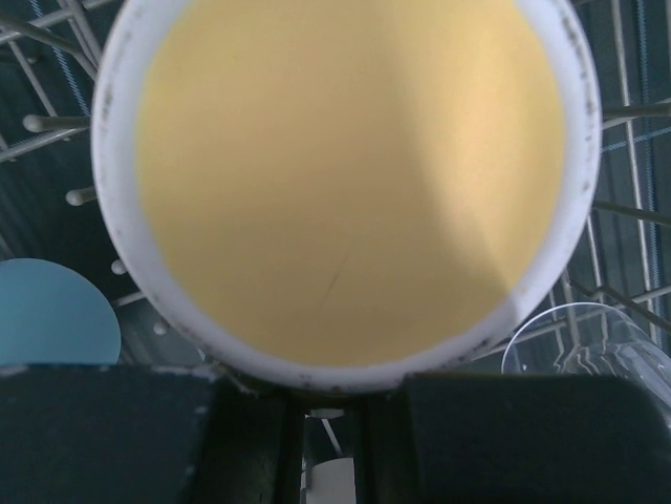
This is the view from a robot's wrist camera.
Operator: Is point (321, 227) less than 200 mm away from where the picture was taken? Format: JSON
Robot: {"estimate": true}
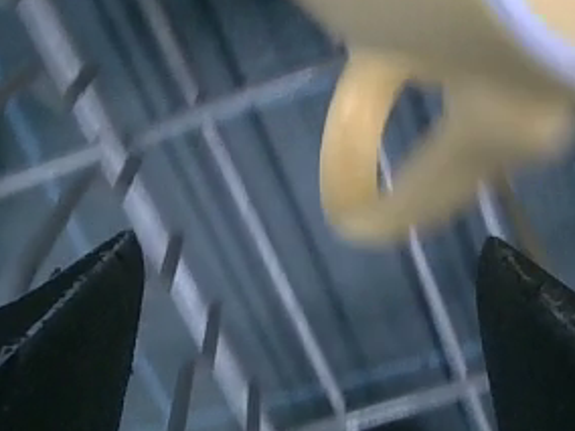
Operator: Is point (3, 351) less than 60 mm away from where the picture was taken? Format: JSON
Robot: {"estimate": false}
